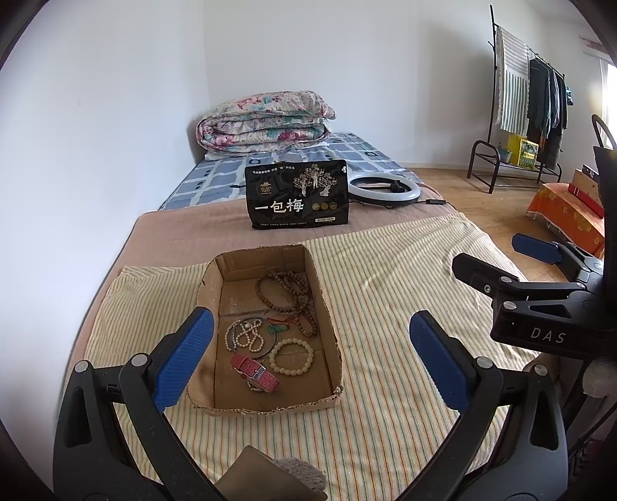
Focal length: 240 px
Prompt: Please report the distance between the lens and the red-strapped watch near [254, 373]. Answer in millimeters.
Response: approximately 225 millimeters

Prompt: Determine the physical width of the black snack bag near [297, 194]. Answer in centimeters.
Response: approximately 15.2 centimeters

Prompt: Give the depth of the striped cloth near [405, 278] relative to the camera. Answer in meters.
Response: approximately 0.413 meters

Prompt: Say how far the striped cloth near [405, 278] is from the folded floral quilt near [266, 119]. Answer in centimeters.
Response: approximately 108.2 centimeters

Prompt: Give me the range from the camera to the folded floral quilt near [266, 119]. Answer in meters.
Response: approximately 1.120 meters

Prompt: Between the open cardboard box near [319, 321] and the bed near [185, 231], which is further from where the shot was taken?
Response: the bed

